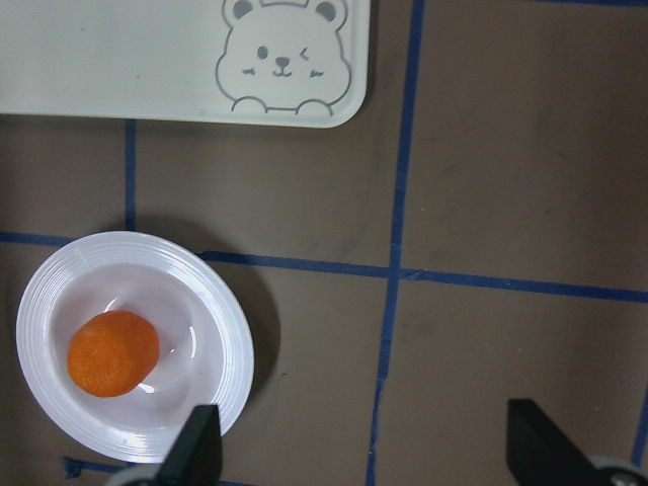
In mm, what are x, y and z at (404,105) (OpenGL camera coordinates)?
(66, 116, -398)

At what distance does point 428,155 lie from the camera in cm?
40.3

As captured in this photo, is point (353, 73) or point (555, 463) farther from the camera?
point (353, 73)

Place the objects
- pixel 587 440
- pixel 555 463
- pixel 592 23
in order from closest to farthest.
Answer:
pixel 555 463 → pixel 592 23 → pixel 587 440

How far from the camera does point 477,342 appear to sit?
42.8cm

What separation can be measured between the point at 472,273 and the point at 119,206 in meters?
0.33

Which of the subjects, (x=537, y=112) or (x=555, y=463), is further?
(x=537, y=112)

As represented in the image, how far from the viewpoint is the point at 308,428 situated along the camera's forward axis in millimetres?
461

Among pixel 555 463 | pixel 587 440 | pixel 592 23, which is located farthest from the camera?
pixel 587 440

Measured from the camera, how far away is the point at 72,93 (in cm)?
42.1

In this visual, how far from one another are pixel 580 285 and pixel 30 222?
20.10 inches

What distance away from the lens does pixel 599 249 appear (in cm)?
40.3

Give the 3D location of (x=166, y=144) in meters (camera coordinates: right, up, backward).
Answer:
(-0.143, 0.089, -0.423)

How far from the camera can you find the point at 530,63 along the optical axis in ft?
1.25

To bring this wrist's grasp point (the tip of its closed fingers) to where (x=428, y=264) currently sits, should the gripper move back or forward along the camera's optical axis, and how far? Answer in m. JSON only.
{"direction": "forward", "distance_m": 0.260}

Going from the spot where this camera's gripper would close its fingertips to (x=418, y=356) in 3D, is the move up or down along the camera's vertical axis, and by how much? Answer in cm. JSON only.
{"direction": "down", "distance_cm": 4.8}

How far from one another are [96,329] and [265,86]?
0.25m

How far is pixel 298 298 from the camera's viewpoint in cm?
43.8

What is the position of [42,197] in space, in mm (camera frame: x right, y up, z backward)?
(-269, 43, -445)

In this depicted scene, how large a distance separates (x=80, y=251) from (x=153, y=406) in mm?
164

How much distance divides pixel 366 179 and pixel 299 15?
147 mm

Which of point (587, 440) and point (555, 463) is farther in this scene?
point (587, 440)

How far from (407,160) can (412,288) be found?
114 mm

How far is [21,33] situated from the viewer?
41.6 cm

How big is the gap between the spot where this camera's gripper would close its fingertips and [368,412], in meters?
0.31

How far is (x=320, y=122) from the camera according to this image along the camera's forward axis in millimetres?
403

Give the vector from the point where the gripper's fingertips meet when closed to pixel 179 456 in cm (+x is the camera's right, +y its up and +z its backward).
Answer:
(-4.8, 0.5, 4.4)
